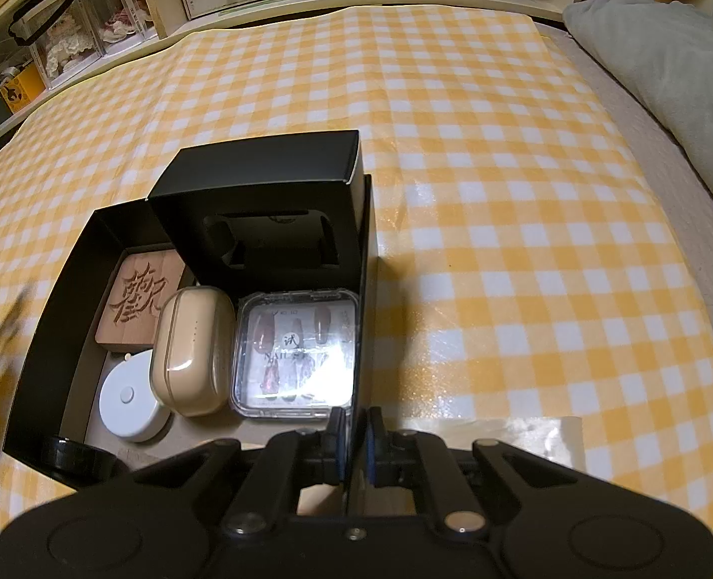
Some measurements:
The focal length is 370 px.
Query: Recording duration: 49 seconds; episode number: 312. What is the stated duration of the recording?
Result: The stated duration of the recording is 49 seconds.
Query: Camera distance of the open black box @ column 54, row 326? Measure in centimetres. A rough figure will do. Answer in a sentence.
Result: The estimated depth of the open black box @ column 54, row 326 from the camera is 18 centimetres.
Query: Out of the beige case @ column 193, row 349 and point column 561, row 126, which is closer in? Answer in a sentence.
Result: Of the two, the beige case @ column 193, row 349 and point column 561, row 126, the one nearest the camera is the beige case @ column 193, row 349.
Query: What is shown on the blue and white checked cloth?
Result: The cloth is yellow and white.
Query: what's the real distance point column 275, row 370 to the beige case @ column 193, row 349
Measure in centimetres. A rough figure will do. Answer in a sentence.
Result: The segment joining point column 275, row 370 and the beige case @ column 193, row 349 has a length of 5 centimetres.
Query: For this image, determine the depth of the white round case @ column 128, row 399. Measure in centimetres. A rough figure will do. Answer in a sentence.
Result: The distance from the camera to the white round case @ column 128, row 399 is 18 centimetres.
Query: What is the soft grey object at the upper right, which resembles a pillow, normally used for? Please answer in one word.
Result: Resting
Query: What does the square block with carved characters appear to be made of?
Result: It appears to be made of wood.
